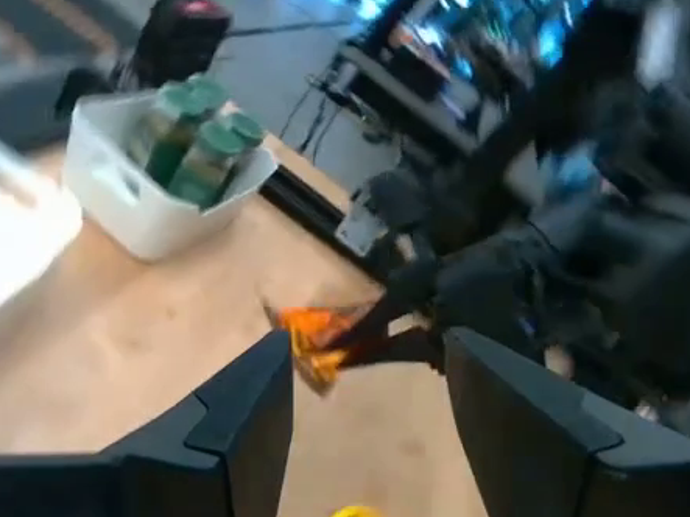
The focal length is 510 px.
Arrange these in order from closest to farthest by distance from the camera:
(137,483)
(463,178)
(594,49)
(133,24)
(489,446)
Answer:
(137,483)
(489,446)
(594,49)
(463,178)
(133,24)

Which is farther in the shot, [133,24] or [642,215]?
[133,24]

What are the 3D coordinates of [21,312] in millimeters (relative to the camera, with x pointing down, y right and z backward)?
(37, -222, -332)

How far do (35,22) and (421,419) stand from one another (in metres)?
2.603

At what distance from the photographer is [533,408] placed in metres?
0.070

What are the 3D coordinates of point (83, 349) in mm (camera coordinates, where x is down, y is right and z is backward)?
(67, -193, -359)

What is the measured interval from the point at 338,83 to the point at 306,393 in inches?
27.62

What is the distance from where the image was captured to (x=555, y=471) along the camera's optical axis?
65 mm

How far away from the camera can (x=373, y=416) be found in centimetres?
49.1

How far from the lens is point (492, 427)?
82mm

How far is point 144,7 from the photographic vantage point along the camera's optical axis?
309.1 cm

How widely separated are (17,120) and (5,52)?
6.432ft

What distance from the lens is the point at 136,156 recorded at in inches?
19.44

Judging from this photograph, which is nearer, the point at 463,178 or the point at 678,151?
the point at 678,151

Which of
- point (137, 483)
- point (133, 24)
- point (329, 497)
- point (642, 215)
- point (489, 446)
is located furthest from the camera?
point (133, 24)

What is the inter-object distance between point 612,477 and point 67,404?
351mm

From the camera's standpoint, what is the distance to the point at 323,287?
0.596 meters

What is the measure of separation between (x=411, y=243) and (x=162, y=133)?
0.277 metres

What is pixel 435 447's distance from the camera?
512mm

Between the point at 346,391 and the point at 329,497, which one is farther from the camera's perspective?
the point at 346,391

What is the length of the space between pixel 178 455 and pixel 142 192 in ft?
1.301

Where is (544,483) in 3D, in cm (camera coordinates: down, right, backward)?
(3.0, 2.7, -6.8)

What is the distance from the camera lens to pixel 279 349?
9.1 cm
